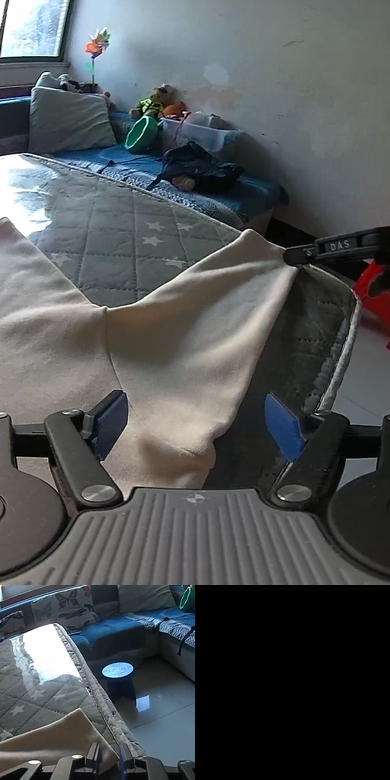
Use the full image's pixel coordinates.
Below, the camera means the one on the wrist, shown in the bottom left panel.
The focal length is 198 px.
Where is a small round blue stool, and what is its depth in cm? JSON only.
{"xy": [118, 676], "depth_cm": 118.0}
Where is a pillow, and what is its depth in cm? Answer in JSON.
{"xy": [143, 592], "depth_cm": 179.9}
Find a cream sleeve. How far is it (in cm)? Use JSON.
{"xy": [45, 742], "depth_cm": 16.6}
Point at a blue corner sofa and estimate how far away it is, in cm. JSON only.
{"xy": [122, 634], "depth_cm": 144.6}
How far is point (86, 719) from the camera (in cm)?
17.3
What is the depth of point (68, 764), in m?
0.089
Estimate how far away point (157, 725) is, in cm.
109.9
